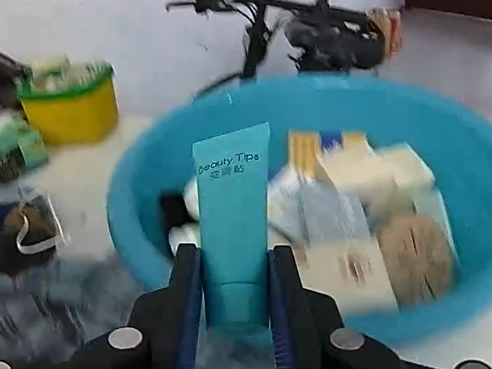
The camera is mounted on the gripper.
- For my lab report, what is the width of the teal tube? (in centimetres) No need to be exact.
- ~2 centimeters.
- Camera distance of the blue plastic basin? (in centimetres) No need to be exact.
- ~32 centimeters.
